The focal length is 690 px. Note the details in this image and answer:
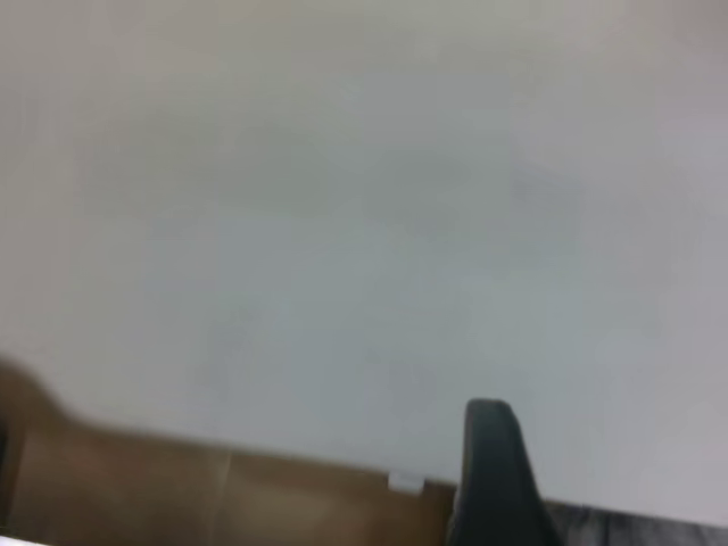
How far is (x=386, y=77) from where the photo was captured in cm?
44.7

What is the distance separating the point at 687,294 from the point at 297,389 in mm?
242

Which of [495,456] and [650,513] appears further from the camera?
[650,513]

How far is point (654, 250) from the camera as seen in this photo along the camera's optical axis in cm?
43.0

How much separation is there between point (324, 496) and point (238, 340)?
100 mm

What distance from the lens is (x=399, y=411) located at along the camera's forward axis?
0.397 m

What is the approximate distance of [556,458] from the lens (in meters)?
0.396

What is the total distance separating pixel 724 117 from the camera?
45.3 centimetres

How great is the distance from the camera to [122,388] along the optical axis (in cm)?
39.2

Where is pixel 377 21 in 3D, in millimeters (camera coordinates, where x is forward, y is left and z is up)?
(456, -13, 169)

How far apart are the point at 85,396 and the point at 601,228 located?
321mm

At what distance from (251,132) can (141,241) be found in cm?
9.6

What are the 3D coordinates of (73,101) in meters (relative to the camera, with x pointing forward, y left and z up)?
(0.432, 0.176, 0.110)

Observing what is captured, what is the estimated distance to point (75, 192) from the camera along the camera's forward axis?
0.419m

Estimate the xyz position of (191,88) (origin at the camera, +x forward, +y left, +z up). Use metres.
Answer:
(0.438, 0.105, 0.120)

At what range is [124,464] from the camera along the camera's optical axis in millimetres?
382

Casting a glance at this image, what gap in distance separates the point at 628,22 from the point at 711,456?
0.282m

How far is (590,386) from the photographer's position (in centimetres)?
40.7

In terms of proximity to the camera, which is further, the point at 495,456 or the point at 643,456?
the point at 643,456

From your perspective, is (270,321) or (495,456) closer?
(495,456)

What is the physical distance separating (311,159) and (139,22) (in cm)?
14.3
